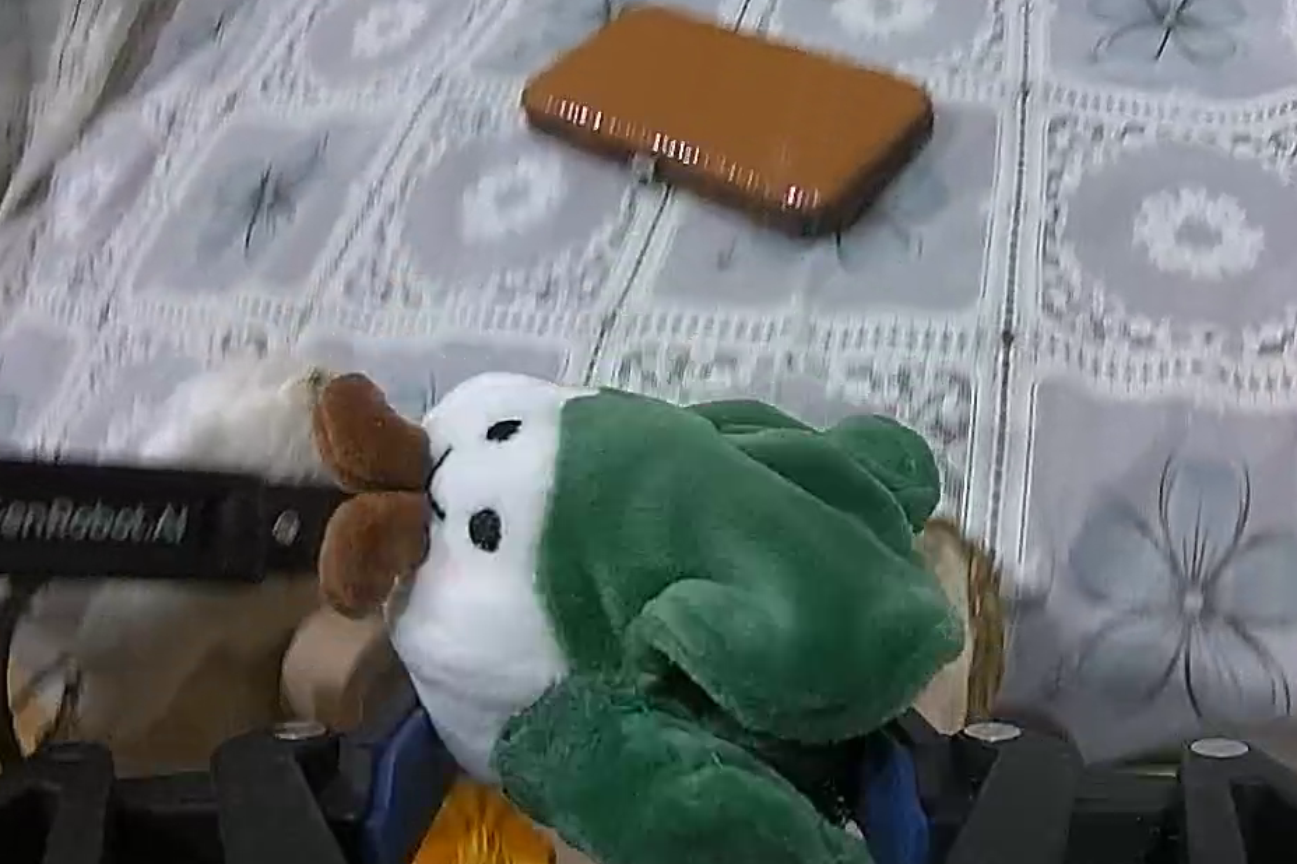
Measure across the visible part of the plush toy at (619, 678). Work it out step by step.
Real span ≈ 4.8 cm
Endpoints: (596, 863), (655, 400)
Apparent span = √((655 − 596)² + (863 − 400)²) = 467 px
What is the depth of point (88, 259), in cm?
42.0
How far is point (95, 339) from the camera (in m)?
0.391
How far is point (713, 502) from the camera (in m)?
0.100
